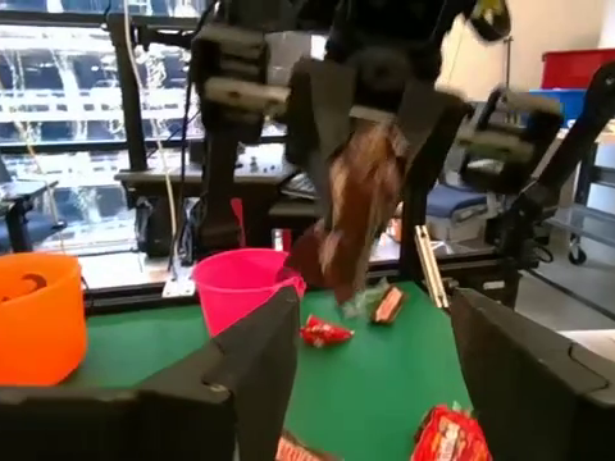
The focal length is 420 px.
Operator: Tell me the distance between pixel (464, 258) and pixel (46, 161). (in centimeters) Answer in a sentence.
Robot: Pixel (464, 258) and pixel (46, 161) sit about 315.6cm from each other.
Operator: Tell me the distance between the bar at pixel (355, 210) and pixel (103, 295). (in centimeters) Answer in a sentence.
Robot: The bar at pixel (355, 210) and pixel (103, 295) sit about 68.1cm from each other.
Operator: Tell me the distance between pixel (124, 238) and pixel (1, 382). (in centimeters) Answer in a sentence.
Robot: Pixel (124, 238) and pixel (1, 382) sit about 306.3cm from each other.
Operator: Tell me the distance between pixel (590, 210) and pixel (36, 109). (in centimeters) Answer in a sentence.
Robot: Pixel (590, 210) and pixel (36, 109) sit about 382.5cm from each other.
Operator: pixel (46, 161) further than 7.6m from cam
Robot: No
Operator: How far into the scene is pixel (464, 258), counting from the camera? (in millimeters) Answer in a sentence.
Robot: In camera coordinates, pixel (464, 258) has a depth of 833mm.
